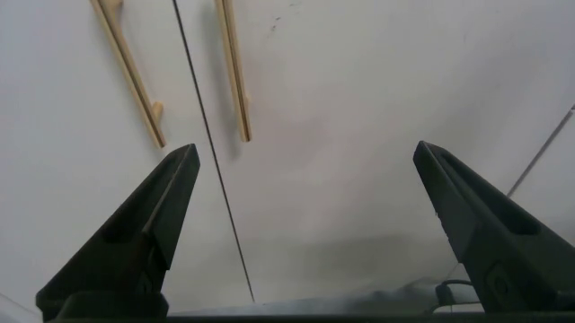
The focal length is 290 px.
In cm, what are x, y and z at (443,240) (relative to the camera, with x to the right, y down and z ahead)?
(27.5, 13.3, 50.6)

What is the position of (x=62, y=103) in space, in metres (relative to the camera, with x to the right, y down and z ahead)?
(-0.182, -0.050, 0.231)

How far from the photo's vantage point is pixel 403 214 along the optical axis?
0.427 metres

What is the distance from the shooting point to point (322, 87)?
255mm

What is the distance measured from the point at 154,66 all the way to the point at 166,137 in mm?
71

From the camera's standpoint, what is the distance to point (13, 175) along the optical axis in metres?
0.274

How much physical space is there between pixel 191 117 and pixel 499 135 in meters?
0.340

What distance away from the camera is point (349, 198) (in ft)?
1.246

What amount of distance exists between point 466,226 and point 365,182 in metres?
0.271

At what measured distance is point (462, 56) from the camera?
251mm

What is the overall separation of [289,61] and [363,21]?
6.3 centimetres

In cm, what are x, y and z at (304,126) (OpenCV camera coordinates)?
(1.6, -3.7, 28.4)

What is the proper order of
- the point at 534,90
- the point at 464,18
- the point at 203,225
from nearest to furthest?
the point at 464,18
the point at 534,90
the point at 203,225

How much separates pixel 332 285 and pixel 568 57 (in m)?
0.509

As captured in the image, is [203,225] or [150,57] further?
[203,225]

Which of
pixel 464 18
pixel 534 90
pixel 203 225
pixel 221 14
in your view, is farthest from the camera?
pixel 203 225

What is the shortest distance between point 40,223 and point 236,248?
24.2 centimetres

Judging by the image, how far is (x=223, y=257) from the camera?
17.55 inches

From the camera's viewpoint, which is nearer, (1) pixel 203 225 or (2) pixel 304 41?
(2) pixel 304 41

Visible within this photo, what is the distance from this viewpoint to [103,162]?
0.280 m

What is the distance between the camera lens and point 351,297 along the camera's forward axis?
0.663 m

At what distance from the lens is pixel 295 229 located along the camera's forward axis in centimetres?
41.7
